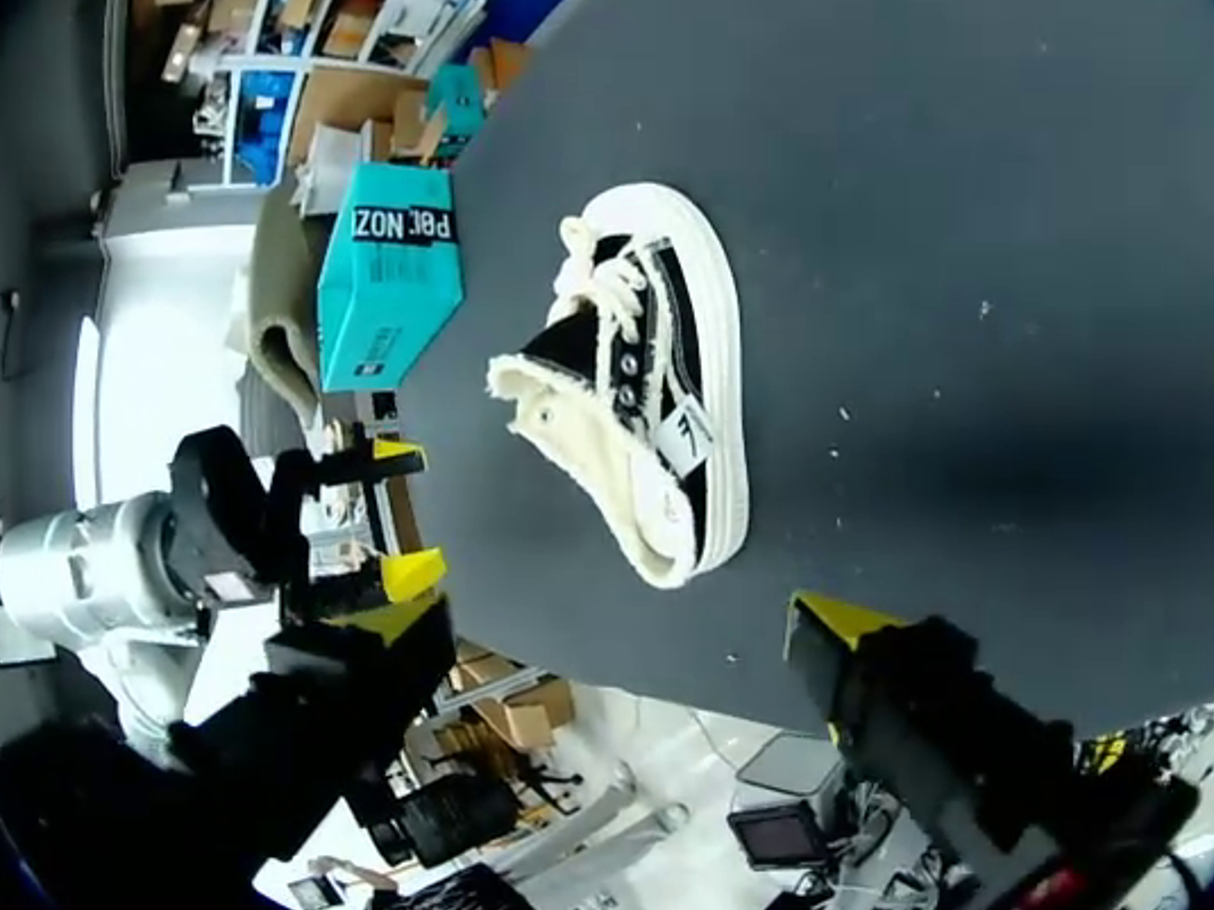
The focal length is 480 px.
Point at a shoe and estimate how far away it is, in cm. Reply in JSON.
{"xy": [650, 409], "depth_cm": 24.6}
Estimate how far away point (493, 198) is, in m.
0.51
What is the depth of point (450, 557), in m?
0.69
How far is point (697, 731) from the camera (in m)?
1.35
